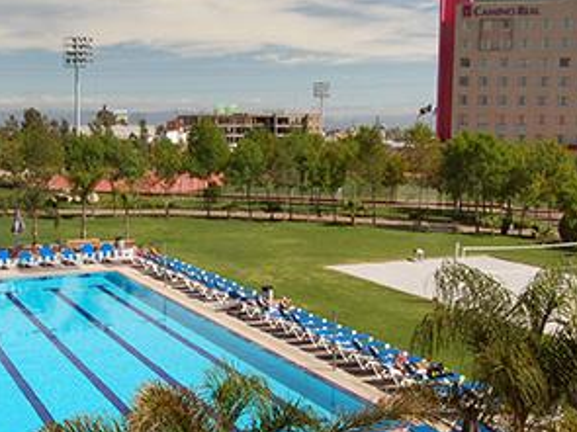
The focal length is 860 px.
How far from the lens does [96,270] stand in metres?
32.2

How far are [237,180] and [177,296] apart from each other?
2635 cm

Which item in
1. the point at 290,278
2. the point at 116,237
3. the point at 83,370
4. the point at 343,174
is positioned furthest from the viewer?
the point at 343,174

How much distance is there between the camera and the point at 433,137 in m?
66.1

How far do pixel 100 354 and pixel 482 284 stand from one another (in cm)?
1457

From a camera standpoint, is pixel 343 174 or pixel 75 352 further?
pixel 343 174

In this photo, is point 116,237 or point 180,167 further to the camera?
point 180,167

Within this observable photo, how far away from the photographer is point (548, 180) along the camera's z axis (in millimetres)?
45250

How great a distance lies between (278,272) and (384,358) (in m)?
12.8

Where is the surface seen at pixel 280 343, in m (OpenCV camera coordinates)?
(-0.20, 3.29, 22.04)

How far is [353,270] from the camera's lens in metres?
33.0

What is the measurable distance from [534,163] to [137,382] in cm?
3219

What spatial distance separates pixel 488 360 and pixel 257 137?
49369 mm

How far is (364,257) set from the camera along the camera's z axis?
3646cm

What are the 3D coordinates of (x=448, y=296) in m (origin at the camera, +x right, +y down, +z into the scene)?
(1.74, 0.87, 9.33)

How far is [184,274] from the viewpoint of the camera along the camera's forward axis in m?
29.6

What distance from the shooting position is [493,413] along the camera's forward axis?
27.7ft

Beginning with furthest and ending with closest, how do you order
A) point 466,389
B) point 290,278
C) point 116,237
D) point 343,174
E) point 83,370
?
point 343,174 → point 116,237 → point 290,278 → point 83,370 → point 466,389

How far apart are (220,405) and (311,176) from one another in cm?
4343

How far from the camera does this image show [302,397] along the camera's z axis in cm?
1858

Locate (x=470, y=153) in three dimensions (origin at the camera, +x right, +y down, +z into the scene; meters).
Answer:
(9.94, -3.39, 47.70)

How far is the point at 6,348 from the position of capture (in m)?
22.1

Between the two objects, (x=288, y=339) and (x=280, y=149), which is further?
(x=280, y=149)
